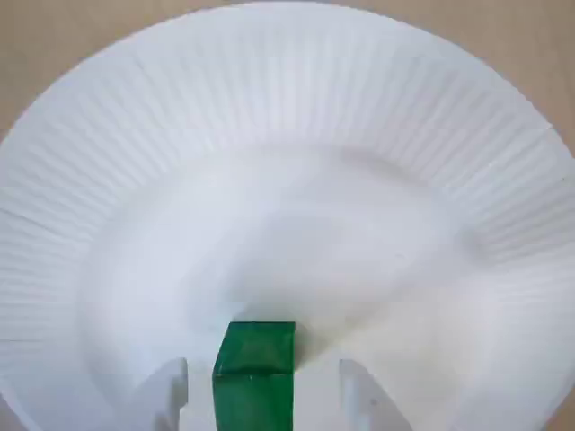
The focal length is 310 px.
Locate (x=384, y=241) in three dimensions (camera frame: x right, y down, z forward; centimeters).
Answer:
(3.9, 0.2, 10.0)

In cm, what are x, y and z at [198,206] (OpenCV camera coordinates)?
(-2.0, -0.9, 9.6)

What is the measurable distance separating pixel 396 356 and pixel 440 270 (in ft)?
0.12

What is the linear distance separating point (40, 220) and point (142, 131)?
0.04 meters

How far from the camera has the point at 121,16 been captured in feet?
0.26

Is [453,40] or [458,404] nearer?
[453,40]

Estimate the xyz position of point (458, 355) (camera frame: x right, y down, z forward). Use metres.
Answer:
(0.070, 0.043, 0.112)

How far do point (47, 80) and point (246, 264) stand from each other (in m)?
0.08

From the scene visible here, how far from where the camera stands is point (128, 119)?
0.271ft

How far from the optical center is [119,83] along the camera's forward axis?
7.8 centimetres

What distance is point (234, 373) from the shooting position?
0.288 feet

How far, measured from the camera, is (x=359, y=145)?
0.09 m

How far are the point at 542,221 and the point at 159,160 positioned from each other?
4.27 inches

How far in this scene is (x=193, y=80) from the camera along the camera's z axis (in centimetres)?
7.8

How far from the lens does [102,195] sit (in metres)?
0.09

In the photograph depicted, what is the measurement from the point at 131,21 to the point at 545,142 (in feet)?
0.36

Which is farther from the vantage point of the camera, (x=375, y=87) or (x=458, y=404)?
(x=458, y=404)

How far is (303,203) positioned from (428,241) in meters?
0.04

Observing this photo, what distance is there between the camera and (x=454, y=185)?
0.295 ft

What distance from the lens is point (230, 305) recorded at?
0.11 m
